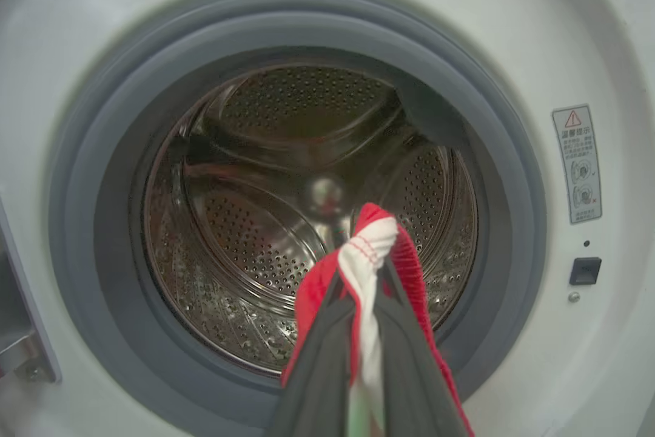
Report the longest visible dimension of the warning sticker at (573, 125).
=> I'd put the warning sticker at (573, 125) at 78 mm.
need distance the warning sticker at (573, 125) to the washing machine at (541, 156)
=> Roughly 28 mm.
